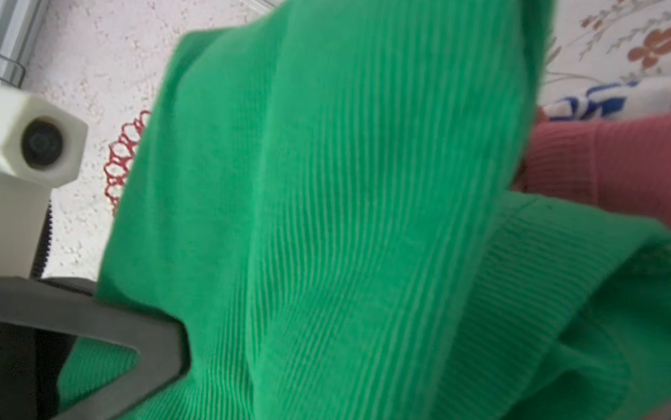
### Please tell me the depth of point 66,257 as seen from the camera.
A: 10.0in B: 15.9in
B: 15.9in

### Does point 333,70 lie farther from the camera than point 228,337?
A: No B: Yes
A: No

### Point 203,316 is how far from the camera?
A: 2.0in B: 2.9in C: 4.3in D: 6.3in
C: 4.3in

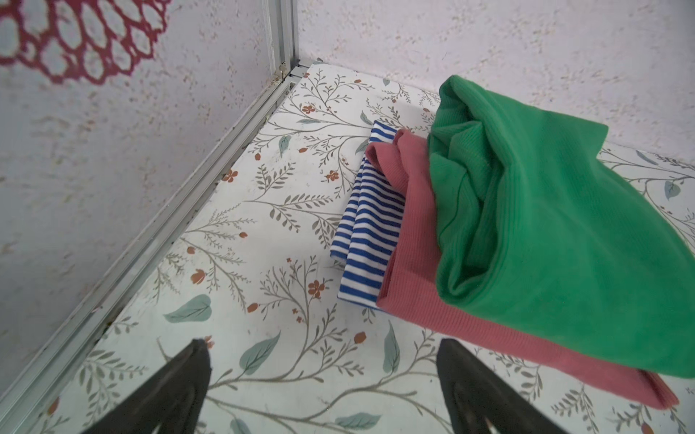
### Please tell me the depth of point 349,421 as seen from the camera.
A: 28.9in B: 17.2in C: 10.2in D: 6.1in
D: 6.1in

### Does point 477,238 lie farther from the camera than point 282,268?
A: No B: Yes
A: No

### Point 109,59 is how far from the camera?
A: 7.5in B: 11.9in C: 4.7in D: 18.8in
A: 7.5in

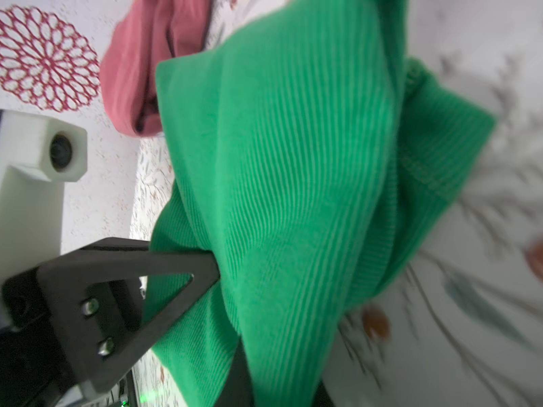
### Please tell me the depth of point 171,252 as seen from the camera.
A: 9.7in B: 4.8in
B: 4.8in

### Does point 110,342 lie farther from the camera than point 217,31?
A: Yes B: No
B: No

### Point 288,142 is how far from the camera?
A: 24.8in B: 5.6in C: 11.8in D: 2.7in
D: 2.7in

